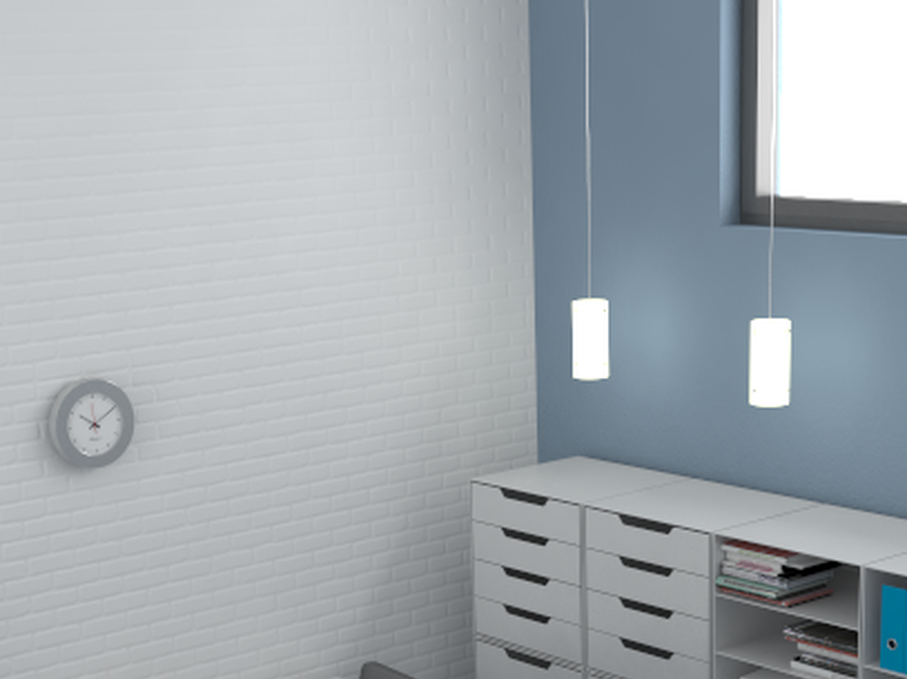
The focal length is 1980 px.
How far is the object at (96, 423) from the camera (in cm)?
613.1
